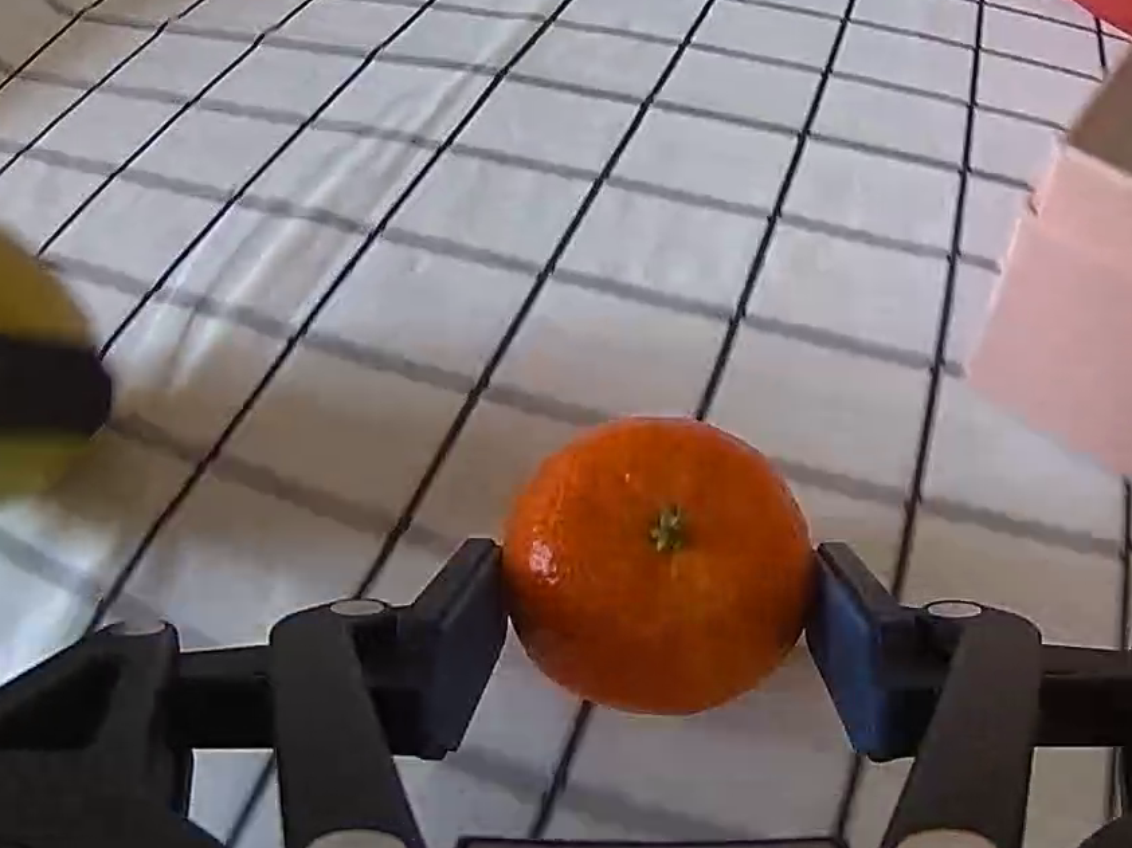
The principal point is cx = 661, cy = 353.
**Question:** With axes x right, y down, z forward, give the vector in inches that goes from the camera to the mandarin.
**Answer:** [0.0, 1.1, 4.7]

